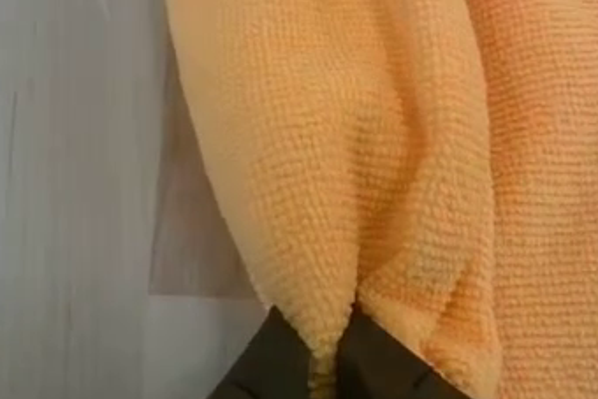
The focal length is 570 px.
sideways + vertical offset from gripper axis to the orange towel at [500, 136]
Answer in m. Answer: Right: 0.043 m, up: 0.031 m
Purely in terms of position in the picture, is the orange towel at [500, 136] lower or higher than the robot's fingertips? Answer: Higher
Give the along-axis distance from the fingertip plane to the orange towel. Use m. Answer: 0.025 m
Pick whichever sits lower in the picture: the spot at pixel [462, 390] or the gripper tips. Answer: The spot at pixel [462, 390]
